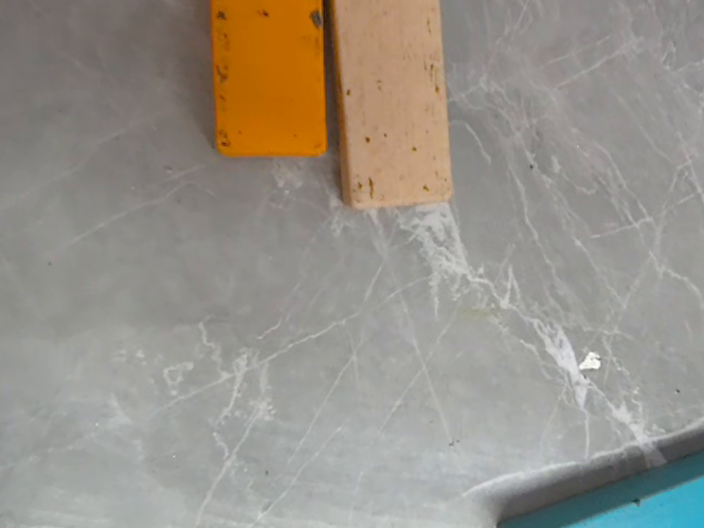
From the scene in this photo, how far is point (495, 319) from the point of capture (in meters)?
0.217

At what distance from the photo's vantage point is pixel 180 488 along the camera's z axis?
0.205 metres

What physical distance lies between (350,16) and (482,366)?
0.338 feet

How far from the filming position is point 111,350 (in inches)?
7.89

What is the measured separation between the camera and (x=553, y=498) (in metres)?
0.225

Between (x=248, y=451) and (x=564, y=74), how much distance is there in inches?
5.60

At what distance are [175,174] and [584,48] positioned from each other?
0.417 ft

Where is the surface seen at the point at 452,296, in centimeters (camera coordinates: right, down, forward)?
(3.1, 0.9, 21.4)

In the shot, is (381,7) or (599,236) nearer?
(381,7)

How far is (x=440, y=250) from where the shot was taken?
213mm

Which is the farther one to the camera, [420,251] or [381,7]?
[420,251]

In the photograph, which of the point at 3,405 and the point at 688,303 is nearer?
the point at 3,405

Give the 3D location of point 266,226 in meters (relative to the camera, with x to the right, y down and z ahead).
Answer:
(-0.023, -0.010, 0.205)

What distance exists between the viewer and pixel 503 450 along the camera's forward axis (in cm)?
22.0

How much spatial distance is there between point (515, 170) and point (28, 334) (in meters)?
0.141

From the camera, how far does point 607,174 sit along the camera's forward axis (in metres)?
0.220

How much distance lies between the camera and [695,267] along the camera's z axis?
22.7cm

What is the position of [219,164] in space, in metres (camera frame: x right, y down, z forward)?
(-0.035, -0.025, 0.202)

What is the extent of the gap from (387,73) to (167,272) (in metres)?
0.078

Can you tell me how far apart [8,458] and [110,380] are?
0.031m

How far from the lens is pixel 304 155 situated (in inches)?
7.60
